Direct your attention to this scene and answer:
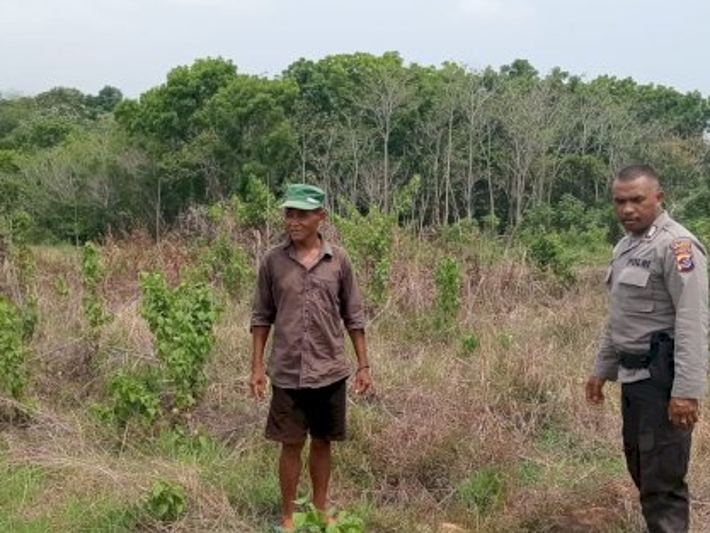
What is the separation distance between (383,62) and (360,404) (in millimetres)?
24382

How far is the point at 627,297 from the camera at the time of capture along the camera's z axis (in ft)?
11.6

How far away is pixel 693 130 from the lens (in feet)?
99.1

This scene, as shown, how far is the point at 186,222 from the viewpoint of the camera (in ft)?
39.3

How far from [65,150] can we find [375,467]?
72.2ft

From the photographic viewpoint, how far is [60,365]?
6.64 meters

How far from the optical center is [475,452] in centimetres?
476

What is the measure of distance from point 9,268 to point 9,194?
1536 centimetres

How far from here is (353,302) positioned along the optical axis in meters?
4.15

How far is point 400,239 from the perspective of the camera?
31.7ft

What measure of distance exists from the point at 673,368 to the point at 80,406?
413 centimetres

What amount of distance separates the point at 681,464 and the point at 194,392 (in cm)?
319

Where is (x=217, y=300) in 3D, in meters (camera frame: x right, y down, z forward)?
(-1.28, 0.32, 8.24)

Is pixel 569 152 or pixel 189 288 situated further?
pixel 569 152

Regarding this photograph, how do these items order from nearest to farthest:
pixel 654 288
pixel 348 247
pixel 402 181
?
pixel 654 288
pixel 348 247
pixel 402 181

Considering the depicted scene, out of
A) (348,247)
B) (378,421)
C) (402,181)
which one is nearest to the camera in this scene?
(378,421)

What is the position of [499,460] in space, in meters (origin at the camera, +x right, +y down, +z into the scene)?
(0.79, 1.06, 4.78)

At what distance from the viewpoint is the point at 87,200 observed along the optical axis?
23.3 metres

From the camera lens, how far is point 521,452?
5110 mm

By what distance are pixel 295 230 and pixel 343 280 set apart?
348 mm

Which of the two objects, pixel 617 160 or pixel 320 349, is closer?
pixel 320 349

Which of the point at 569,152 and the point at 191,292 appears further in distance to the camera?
the point at 569,152

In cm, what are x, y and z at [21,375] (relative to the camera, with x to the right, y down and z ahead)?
(-219, 72, 579)
